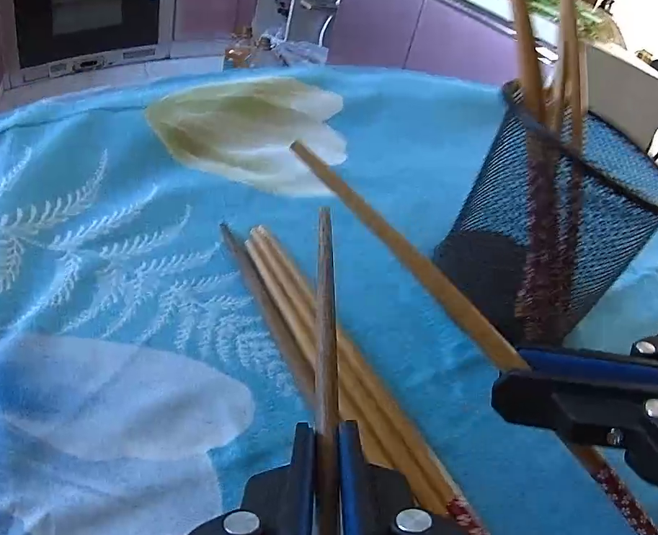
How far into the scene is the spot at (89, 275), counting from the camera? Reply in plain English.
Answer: Looking through the camera, the spot at (89, 275) is about 16.9 cm away.
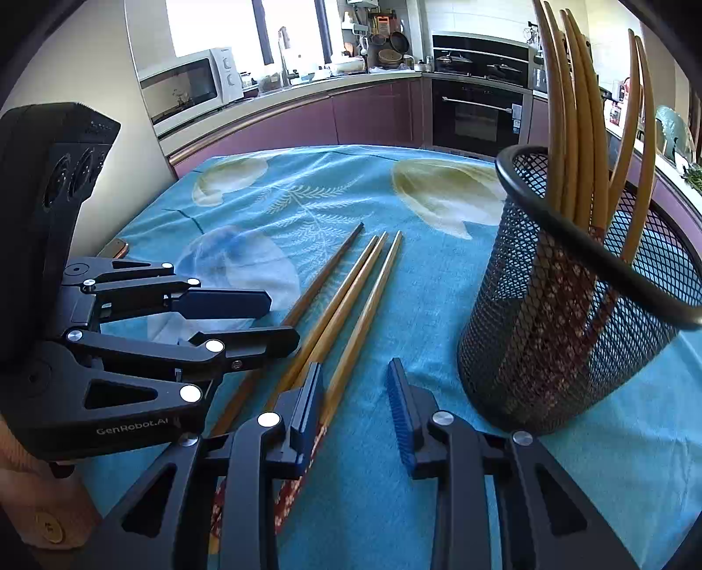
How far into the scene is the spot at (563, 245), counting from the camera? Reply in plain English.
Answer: Looking through the camera, the spot at (563, 245) is about 4.2 cm away.
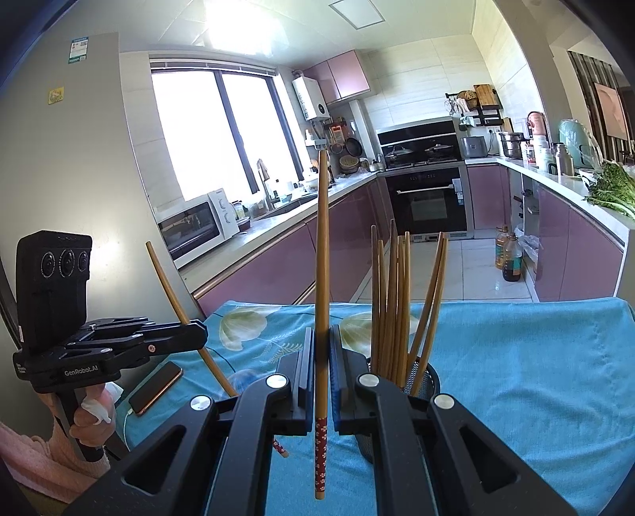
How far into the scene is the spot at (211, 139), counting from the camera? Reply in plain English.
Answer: Looking through the camera, the spot at (211, 139) is about 146.9 cm away.
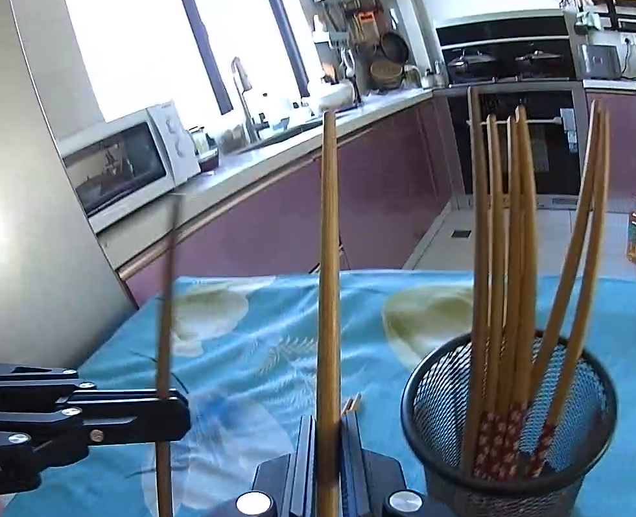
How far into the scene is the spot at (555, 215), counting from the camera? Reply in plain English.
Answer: Looking through the camera, the spot at (555, 215) is about 204.7 cm away.
